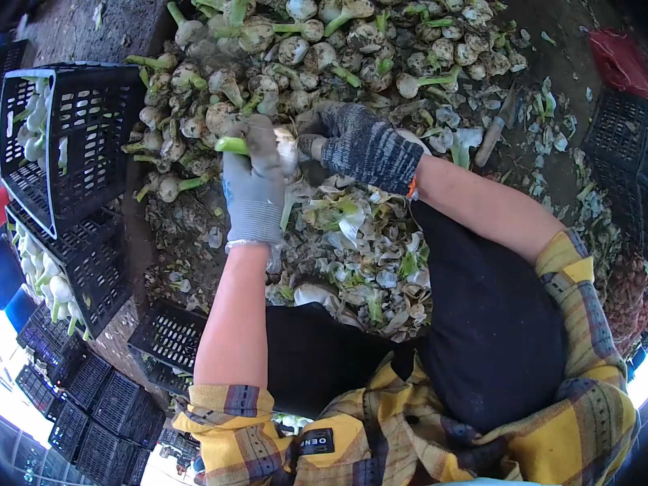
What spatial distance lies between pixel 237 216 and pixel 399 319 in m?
0.424

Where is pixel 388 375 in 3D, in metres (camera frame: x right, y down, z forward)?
(0.097, 0.197, 0.325)

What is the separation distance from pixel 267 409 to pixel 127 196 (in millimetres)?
575

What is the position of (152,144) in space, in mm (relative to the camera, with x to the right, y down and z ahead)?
(-362, -209, 405)

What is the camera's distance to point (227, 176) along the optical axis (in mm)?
229

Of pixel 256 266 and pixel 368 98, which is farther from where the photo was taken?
pixel 368 98

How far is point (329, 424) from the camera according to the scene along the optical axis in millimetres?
199

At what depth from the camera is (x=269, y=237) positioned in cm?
22.8

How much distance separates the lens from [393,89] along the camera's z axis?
392 mm

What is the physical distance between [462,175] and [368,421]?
25.4cm

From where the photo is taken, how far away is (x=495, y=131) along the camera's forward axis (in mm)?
399

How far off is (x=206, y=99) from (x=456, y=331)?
0.490 meters

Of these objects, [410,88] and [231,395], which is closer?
[231,395]

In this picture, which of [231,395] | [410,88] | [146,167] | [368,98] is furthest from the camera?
[146,167]

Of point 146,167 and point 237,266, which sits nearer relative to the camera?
point 237,266

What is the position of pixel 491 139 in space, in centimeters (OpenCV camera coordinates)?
(35.5, -21.5, 40.7)

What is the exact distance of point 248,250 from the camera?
0.225 metres

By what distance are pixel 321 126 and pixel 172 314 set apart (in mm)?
783

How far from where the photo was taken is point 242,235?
0.730 ft

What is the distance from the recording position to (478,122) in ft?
1.362

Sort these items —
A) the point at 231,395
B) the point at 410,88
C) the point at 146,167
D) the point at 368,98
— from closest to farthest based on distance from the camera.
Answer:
the point at 231,395 → the point at 410,88 → the point at 368,98 → the point at 146,167

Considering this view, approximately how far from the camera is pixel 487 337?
0.452ft

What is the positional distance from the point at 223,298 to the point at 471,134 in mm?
528
